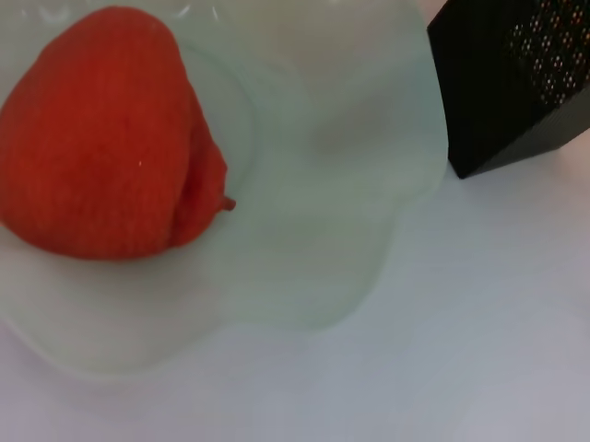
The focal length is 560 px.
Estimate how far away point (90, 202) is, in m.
0.167
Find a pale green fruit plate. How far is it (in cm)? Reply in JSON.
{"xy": [359, 175], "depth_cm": 22.4}
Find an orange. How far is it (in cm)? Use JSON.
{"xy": [101, 138], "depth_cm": 16.2}
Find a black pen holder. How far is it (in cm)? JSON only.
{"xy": [507, 83], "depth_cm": 23.9}
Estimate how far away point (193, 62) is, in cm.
25.8
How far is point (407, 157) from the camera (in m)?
0.218
